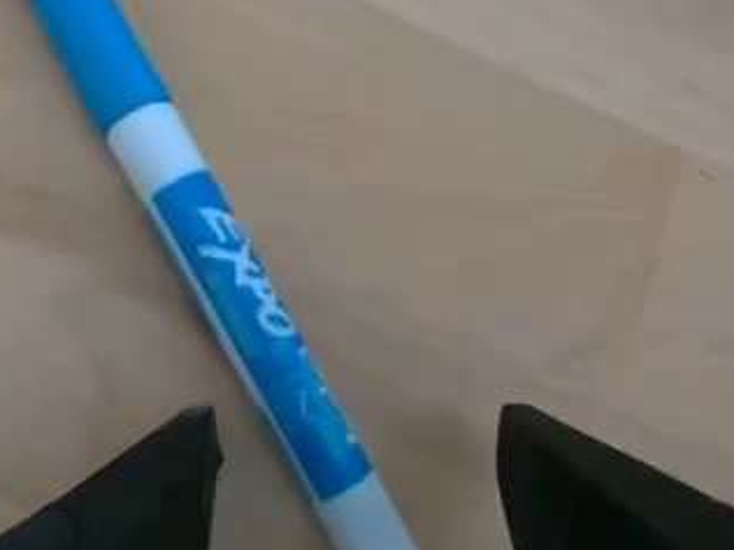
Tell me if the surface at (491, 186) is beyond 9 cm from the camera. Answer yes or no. Yes
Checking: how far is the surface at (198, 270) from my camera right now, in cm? The surface at (198, 270) sits about 10.3 cm away.
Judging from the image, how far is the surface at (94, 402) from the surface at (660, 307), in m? About 0.093 m, straight-line.
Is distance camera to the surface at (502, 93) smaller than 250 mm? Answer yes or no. Yes
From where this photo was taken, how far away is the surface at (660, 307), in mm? Roughly 131 mm.
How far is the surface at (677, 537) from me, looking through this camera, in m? Roughly 0.070 m.
